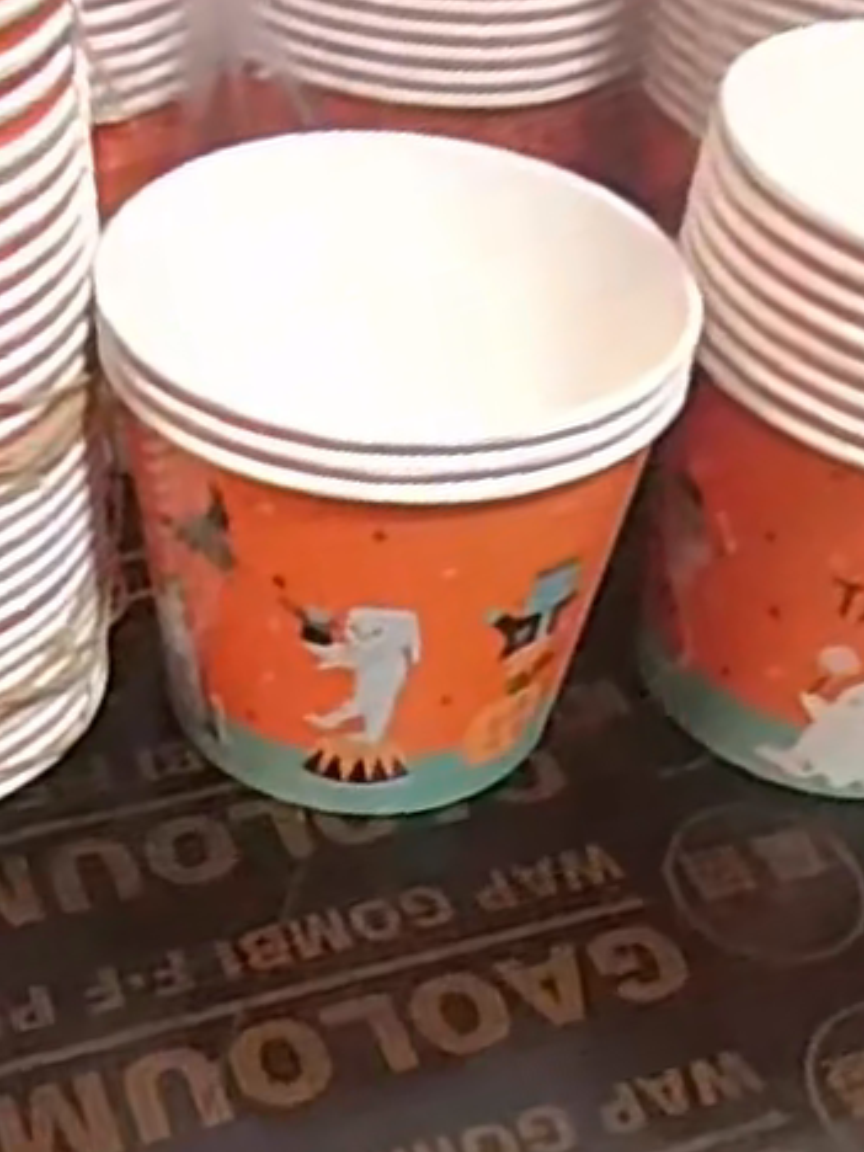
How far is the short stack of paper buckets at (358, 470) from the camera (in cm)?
49.5
